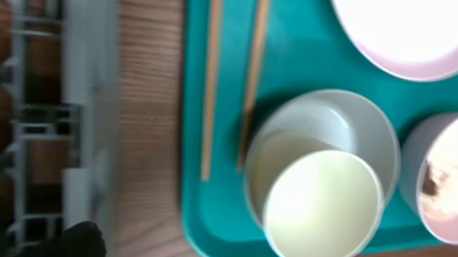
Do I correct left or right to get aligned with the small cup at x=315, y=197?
Right.

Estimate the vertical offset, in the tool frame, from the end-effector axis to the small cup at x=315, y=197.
77 mm down.

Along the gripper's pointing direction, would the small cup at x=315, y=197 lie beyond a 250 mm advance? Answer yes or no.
No.

